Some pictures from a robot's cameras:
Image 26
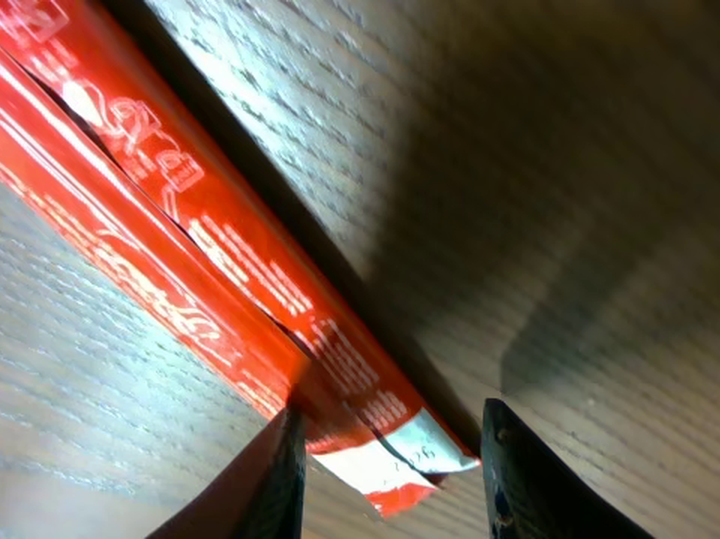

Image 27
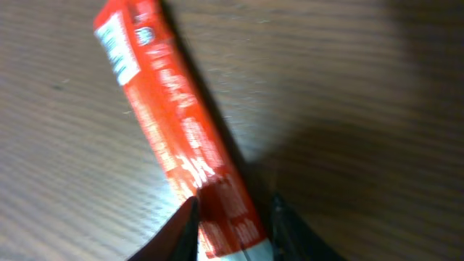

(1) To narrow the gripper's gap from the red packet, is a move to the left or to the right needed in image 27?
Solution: Left
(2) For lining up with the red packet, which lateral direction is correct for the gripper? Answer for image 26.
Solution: Left
